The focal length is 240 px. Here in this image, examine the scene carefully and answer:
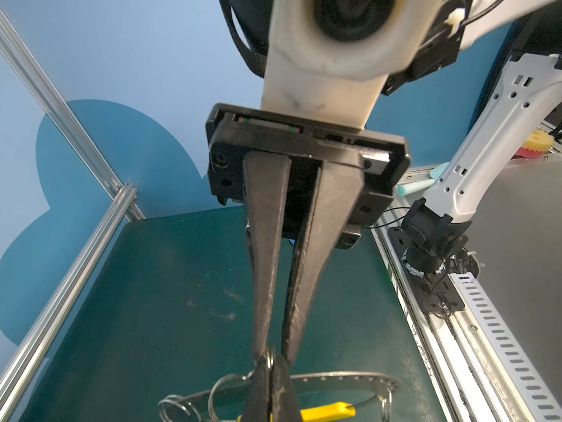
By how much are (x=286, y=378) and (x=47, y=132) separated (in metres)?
0.723

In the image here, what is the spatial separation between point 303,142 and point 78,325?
657mm

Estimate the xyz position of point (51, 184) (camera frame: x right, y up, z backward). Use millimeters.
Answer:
(-511, 55, -507)

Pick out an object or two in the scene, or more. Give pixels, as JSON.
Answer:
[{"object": "grey-and-yellow keyring", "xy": [338, 376]}]

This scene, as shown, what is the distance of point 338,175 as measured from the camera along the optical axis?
10.9 centimetres

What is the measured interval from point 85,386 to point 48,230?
0.312 metres

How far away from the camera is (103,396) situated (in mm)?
383

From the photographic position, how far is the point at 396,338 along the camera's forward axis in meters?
0.409

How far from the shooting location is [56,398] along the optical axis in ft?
1.275

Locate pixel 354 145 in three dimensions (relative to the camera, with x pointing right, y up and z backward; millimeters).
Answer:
(36, 29, -122)

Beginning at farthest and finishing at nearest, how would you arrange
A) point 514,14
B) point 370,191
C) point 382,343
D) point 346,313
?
point 346,313, point 382,343, point 514,14, point 370,191

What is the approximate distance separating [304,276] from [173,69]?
0.583 meters

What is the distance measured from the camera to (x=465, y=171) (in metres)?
0.366

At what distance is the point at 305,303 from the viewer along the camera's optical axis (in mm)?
96

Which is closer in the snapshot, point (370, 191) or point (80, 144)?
point (370, 191)

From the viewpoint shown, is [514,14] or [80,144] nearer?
[514,14]

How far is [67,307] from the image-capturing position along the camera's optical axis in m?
0.440

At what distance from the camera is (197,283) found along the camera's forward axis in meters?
0.532
